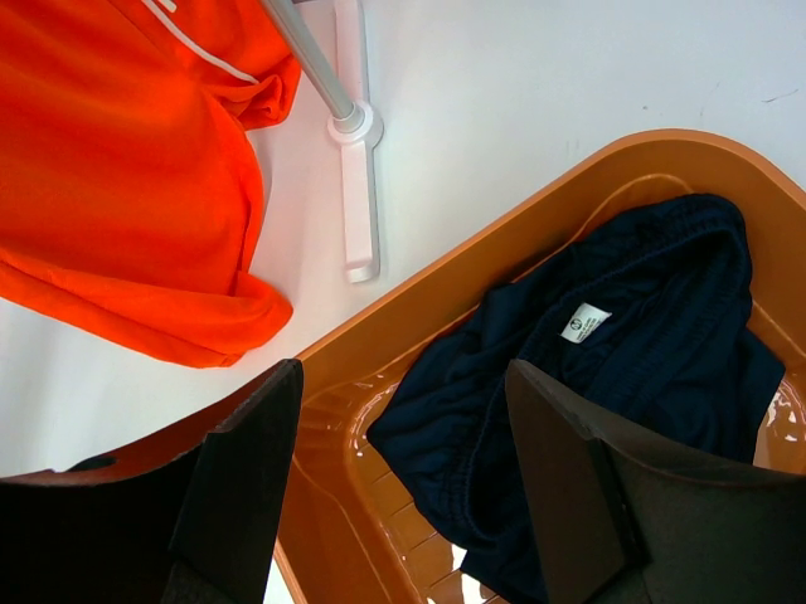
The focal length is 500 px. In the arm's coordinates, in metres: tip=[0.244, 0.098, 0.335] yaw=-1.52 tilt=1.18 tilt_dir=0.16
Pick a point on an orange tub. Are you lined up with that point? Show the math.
Orange tub: pixel (357, 541)
Where the gripper would land if lowered vertically: (479, 419)
Error right in the image ≈ -0.100 m
Error up in the image ≈ -0.088 m
Image right, in the arm's axes = (cos(yaw), sin(yaw)) = (cos(-1.52), sin(-1.52)) = (0.051, -0.999)
Image up, in the arm's axes = (-sin(yaw), cos(yaw)) = (0.999, 0.051)
Move = error right · image right + error up · image up = -0.100 · (0.051, -0.999) + (-0.088) · (0.999, 0.051) = (-0.093, 0.095) m
Target = tip + move = (0.244, 0.098) + (-0.093, 0.095) = (0.151, 0.193) m
Length of the move = √((-0.093)² + 0.095²) = 0.133 m
Lined up (within 0.02 m)? 0.133 ≥ 0.02, so no
